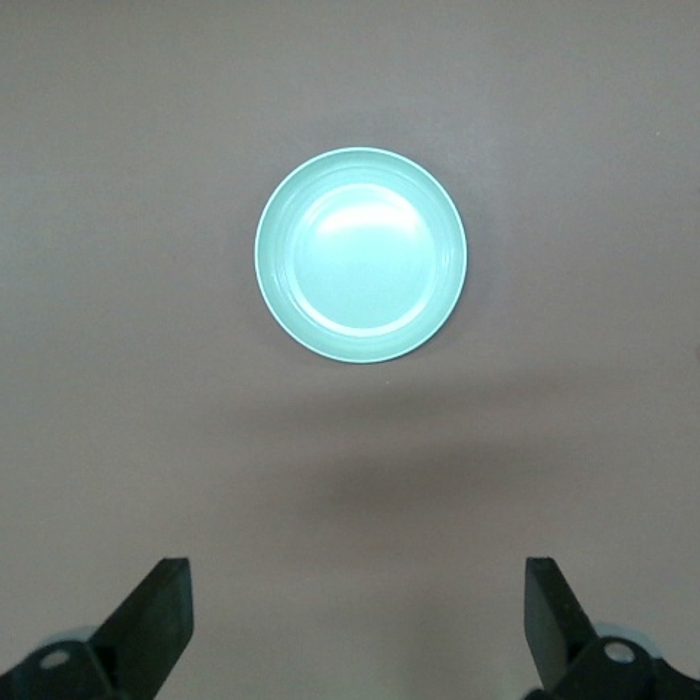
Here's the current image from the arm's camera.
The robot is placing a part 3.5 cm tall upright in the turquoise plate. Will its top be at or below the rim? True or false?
False.

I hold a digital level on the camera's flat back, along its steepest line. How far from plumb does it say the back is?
About 80 deg.

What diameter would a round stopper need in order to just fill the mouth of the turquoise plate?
About 18.4 cm.

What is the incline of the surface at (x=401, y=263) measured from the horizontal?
About 2 deg.

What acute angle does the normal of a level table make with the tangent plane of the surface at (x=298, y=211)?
About 70 deg.

